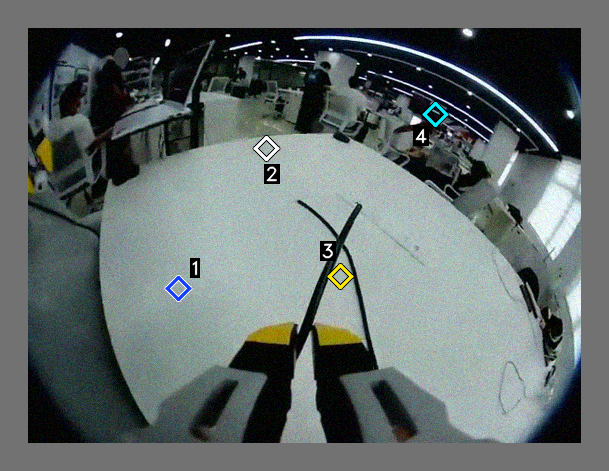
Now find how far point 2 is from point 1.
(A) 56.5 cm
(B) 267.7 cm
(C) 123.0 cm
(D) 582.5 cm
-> A
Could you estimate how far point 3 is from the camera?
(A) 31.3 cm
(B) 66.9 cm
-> A
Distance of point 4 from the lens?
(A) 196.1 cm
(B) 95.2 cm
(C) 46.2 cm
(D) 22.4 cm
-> A
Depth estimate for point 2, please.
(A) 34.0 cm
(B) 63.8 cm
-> B
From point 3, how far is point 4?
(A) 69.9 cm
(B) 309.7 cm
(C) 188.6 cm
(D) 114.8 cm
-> B
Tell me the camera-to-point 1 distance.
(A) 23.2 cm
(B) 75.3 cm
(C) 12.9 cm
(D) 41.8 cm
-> A
